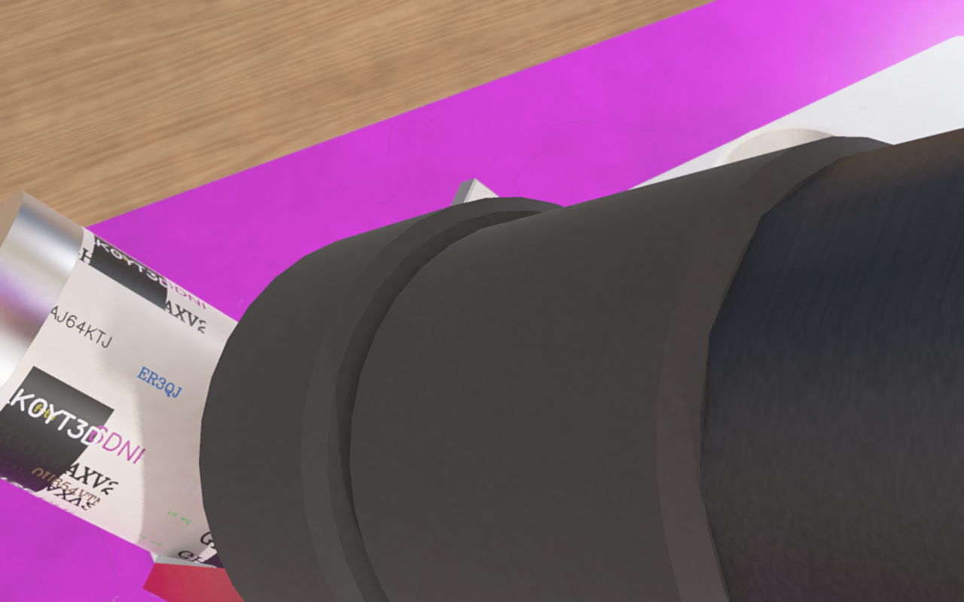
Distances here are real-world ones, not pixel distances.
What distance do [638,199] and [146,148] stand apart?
64.77 inches

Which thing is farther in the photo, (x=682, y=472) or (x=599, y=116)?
(x=599, y=116)

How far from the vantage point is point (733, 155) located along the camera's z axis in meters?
0.54

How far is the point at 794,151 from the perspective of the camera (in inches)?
5.23

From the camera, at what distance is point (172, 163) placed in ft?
5.53

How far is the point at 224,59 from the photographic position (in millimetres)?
1778

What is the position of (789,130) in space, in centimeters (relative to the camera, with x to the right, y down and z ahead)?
(14.2, -7.9, 54.6)

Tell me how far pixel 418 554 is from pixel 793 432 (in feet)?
0.21

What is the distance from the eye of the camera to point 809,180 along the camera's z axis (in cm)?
12.9

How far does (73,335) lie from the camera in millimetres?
250

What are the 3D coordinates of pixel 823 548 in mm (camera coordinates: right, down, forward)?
(30, 22, 105)

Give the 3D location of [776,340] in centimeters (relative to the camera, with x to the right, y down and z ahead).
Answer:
(2.8, 0.4, 11.1)

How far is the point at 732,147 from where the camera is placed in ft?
1.77

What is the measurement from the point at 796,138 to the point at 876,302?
0.47 meters

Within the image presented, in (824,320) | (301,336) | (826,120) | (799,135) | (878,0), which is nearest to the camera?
(824,320)

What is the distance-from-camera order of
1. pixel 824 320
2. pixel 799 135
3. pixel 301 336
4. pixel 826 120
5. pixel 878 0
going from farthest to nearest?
pixel 878 0 → pixel 826 120 → pixel 799 135 → pixel 301 336 → pixel 824 320

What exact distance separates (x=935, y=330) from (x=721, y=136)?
567 mm

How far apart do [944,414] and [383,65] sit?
5.658 ft

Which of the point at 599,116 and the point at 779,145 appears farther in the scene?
the point at 599,116

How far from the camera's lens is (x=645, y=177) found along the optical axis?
63.6cm

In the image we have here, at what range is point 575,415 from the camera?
0.418ft

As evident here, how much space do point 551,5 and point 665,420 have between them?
1.77 metres
